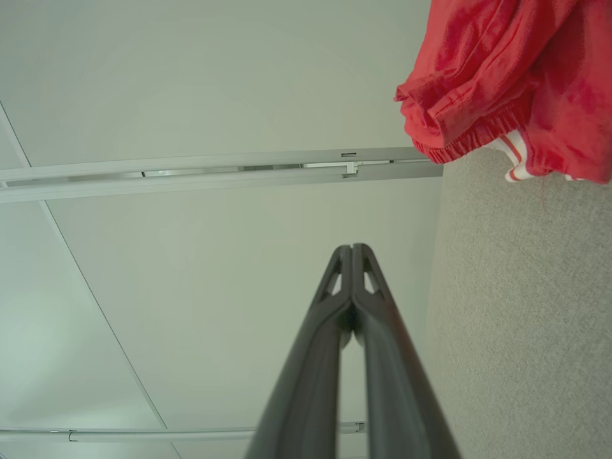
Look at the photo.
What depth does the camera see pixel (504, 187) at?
It's about 0.208 metres away.
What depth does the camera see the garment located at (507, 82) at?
It's about 0.127 metres away.
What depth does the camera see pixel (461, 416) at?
It's about 0.307 metres away.
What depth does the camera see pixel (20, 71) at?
It's about 0.530 metres away.
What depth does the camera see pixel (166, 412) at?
It's about 0.812 metres away.
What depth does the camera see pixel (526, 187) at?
It's about 0.183 metres away.
